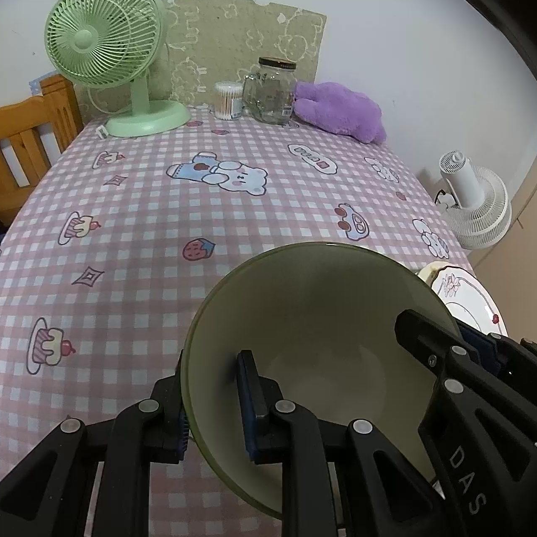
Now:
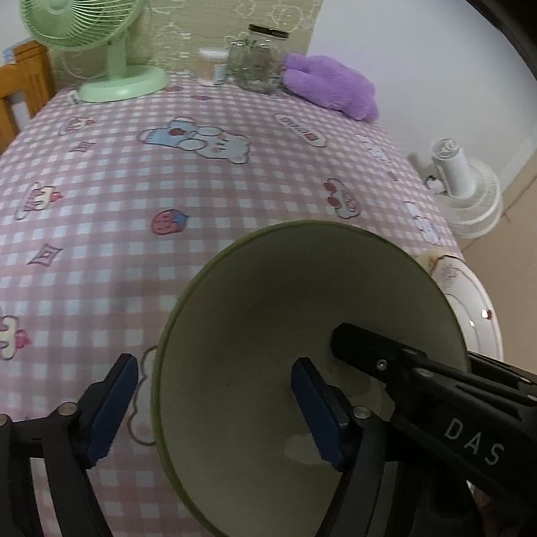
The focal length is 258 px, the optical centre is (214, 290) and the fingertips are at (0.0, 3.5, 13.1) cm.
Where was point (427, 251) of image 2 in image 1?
[432, 264]
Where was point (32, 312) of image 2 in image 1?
[76, 325]
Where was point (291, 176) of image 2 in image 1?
[305, 204]
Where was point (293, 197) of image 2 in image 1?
[307, 223]
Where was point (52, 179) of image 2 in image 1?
[89, 209]
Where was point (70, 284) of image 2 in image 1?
[112, 302]
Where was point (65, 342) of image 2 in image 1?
[108, 350]
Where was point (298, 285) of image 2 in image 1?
[303, 297]
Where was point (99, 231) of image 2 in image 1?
[137, 257]
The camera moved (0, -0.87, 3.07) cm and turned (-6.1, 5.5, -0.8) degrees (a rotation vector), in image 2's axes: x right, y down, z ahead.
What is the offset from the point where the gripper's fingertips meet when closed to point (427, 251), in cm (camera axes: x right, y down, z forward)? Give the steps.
In image 1: (432, 264)
Lens distortion: too large to triangulate
Depth by eye ≈ 18.6 cm
Right of the camera ≈ 20.9 cm
Down from the camera ≈ -3.8 cm
Offset = (right, down, depth) − fingertips = (20.9, -3.8, 18.6) − (0.0, 3.5, 13.1) = (20.9, -7.3, 5.5) cm
Between the fingers? no
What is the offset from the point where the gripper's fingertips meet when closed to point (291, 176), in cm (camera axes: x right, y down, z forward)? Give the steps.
In image 1: (305, 204)
Lens distortion: too large to triangulate
Depth by eye ≈ 25.8 cm
Right of the camera ≈ 8.6 cm
Down from the camera ≈ -12.7 cm
Offset = (right, down, depth) − fingertips = (8.6, -12.7, 25.8) − (0.0, 3.5, 13.1) = (8.6, -16.2, 12.7) cm
Between the fingers? no
